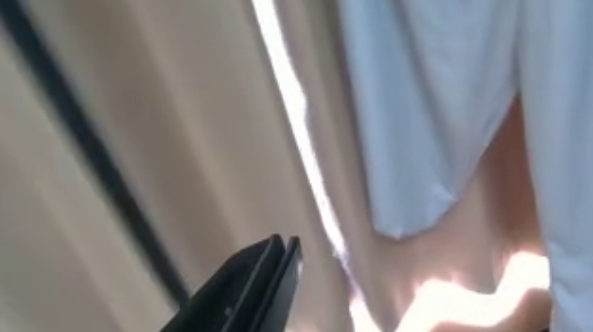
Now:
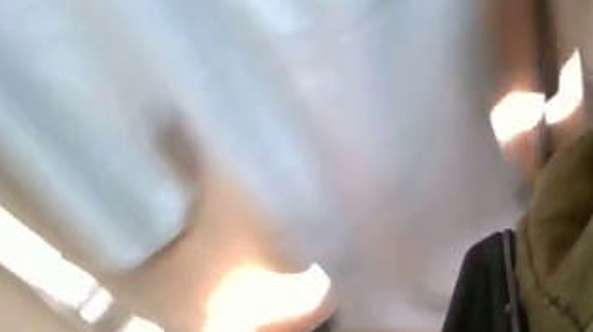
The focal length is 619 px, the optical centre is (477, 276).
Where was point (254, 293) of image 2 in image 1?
[448, 302]
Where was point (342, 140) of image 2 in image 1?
out of view
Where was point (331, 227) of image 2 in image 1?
out of view
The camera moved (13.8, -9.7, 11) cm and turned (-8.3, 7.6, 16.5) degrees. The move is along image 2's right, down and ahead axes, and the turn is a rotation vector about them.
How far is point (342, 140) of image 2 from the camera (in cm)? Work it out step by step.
Same point in image 1: out of view, so can't triangulate
Estimated depth ≈ 36.7 cm
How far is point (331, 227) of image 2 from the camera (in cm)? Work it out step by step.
Same point in image 1: out of view, so can't triangulate
Estimated depth ≈ 53.5 cm
